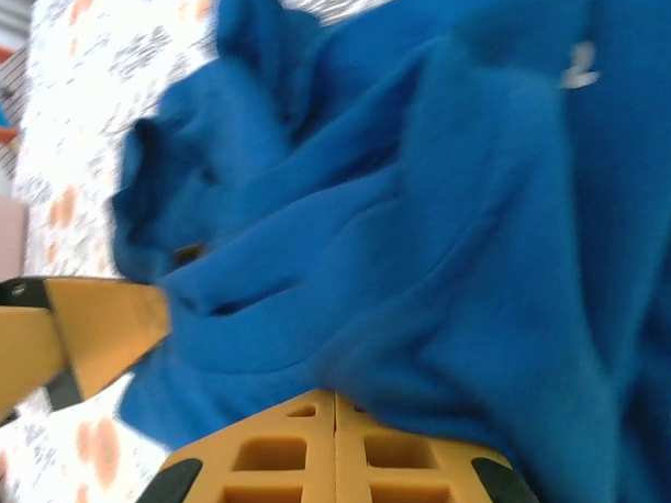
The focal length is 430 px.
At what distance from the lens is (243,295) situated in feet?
0.367

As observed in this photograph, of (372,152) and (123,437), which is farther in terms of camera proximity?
(123,437)

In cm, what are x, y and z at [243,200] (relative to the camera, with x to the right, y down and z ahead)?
(-2.5, -1.4, 11.6)

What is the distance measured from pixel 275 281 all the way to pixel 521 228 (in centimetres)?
5.9

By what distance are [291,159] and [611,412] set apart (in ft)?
0.272

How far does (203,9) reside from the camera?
251mm

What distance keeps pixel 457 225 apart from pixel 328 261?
2.7 cm

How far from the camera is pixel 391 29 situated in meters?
0.104

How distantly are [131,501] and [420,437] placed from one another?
0.852 ft

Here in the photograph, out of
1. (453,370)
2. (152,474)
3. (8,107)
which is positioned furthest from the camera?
(8,107)

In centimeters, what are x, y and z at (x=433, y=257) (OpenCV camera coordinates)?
(1.7, 0.1, 7.4)

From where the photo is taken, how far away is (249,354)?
0.352 feet

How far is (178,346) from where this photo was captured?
0.134 metres

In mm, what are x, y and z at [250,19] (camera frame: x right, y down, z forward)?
(-25, -68, 127)

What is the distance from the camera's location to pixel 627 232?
0.258ft

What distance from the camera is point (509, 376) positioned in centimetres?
6.6

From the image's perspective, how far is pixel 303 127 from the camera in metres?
0.122

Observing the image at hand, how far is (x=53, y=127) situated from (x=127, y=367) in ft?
1.204

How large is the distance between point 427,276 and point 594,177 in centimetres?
4.0

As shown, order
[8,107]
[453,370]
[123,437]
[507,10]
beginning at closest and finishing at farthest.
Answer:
[453,370]
[507,10]
[123,437]
[8,107]

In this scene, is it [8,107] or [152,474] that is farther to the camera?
[8,107]

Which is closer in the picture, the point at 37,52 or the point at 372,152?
the point at 372,152

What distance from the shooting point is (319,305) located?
0.290 feet
